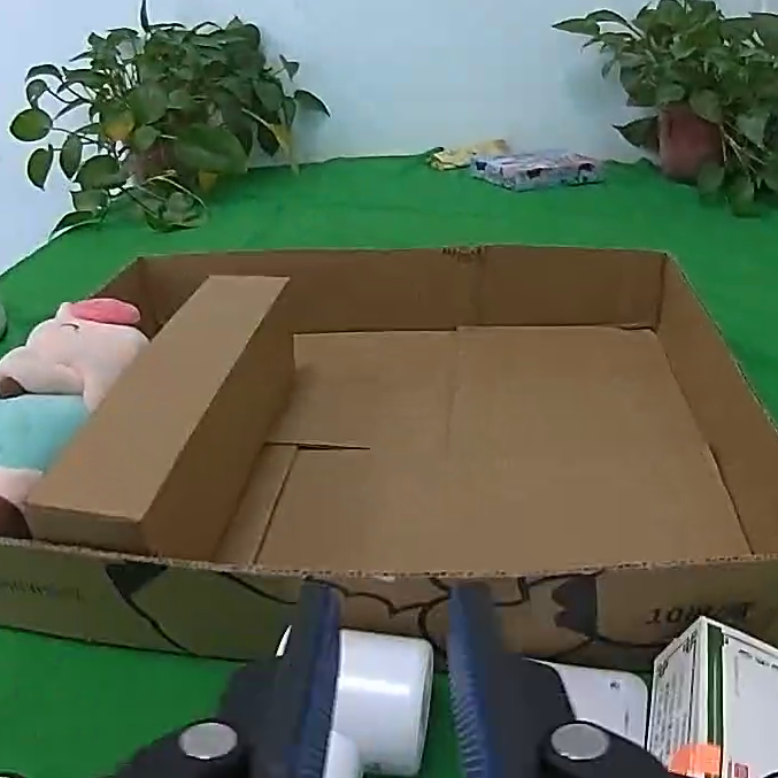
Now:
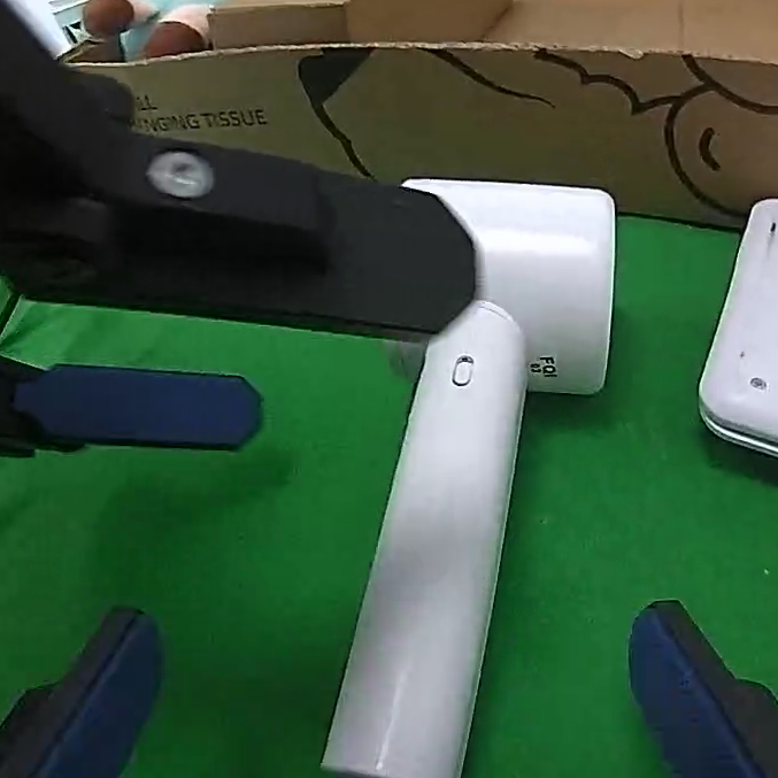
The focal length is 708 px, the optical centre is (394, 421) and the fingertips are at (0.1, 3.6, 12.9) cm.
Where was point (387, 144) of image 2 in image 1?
[187, 624]
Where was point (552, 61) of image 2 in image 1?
[318, 583]
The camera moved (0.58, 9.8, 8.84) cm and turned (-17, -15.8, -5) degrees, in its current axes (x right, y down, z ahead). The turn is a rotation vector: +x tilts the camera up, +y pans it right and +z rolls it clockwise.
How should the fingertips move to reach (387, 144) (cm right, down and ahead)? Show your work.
Same point in image 1: (187, 624)
Lens distortion: too large to triangulate
Depth by eye ≈ 25.5 cm
Right of the camera ≈ -0.3 cm
Down from the camera ≈ -10.6 cm
From the fingertips = (right, down, depth) - fingertips = (-0.3, -10.6, 25.5) - (0.1, 3.6, 12.9) = (-0.4, -14.2, 12.6) cm
Would closing now pinch that exact spot? no
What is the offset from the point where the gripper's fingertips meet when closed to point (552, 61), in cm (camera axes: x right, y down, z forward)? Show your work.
Same point in image 1: (318, 583)
Lens distortion: too large to triangulate
Depth by eye ≈ 20.3 cm
Right of the camera ≈ 5.1 cm
Down from the camera ≈ -11.6 cm
From the fingertips = (right, down, depth) - fingertips = (5.1, -11.6, 20.3) - (0.1, 3.6, 12.9) = (5.0, -15.2, 7.4) cm
Would closing now pinch that exact spot? no
